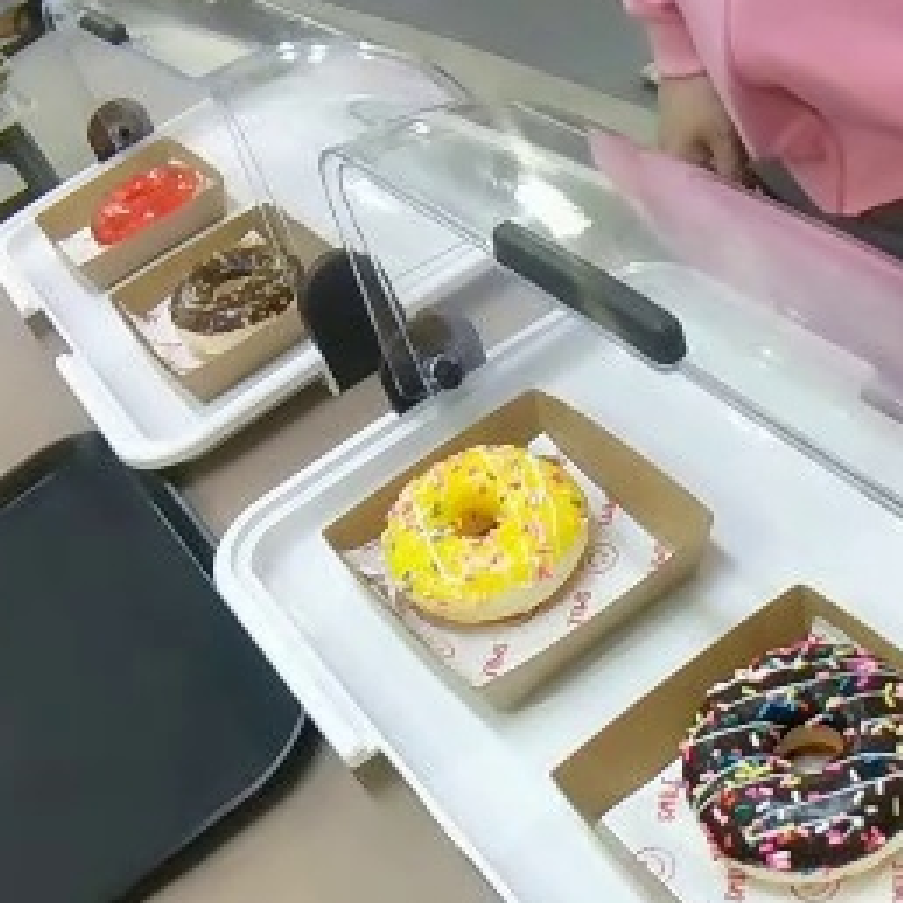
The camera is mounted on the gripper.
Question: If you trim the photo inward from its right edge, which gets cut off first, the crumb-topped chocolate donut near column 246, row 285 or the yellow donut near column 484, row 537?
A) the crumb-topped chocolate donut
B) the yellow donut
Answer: B)

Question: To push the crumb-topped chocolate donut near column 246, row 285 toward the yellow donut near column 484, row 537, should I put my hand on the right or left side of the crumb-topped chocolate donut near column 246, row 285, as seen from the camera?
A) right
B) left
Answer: B)

